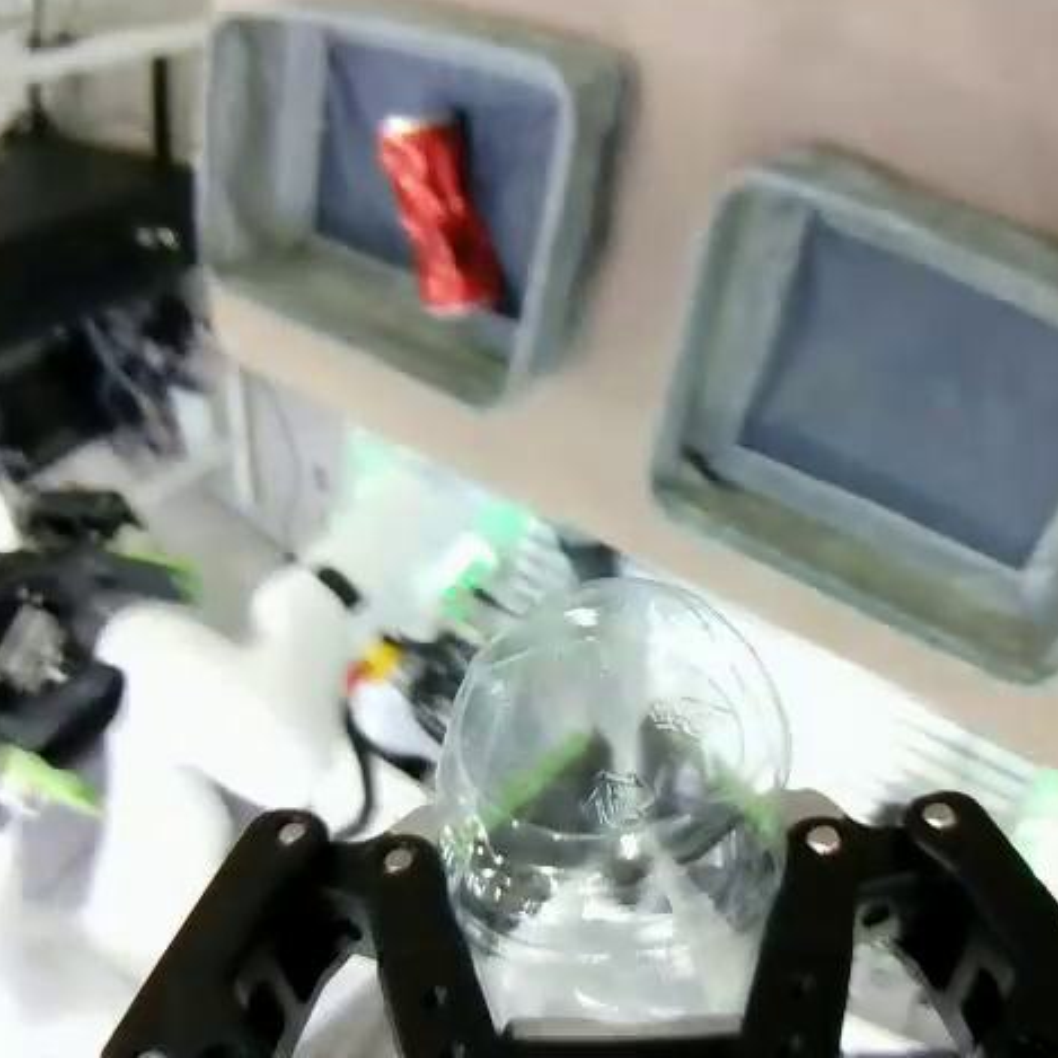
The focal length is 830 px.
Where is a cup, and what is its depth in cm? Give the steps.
Position in the image: (610, 765)
Opposite edges: (431, 807), (788, 807)
Apparent size = 788 - 431 = 357 px
Actual size ≈ 5.1 cm
Distance from the camera = focal length · actual size / apparent size = 830 · 5.1 / 357 = 11.9 cm
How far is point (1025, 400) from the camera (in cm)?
42.1
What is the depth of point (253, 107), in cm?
52.2
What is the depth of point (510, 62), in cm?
38.4
